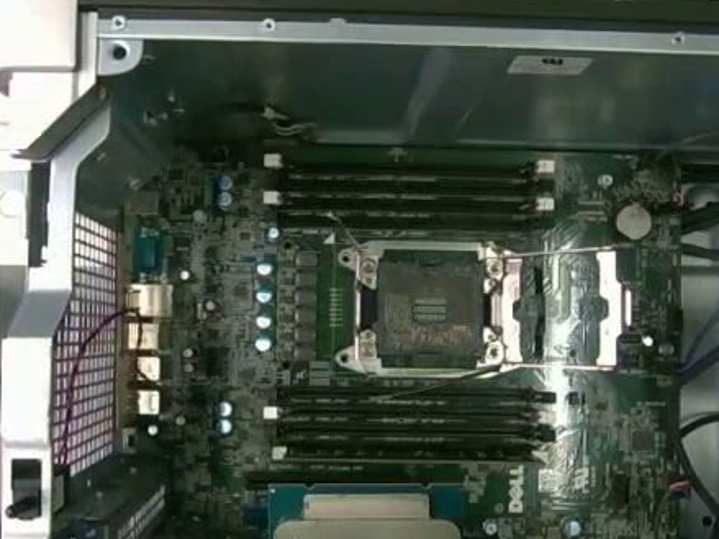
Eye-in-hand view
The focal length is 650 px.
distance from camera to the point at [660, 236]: 0.377 m.
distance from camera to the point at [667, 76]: 0.256 m.
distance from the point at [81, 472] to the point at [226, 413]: 0.091 m.
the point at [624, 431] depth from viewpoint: 0.365 m.
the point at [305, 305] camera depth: 0.358 m.
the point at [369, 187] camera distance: 0.368 m.
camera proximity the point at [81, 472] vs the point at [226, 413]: The point at [81, 472].
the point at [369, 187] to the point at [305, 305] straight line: 0.075 m.
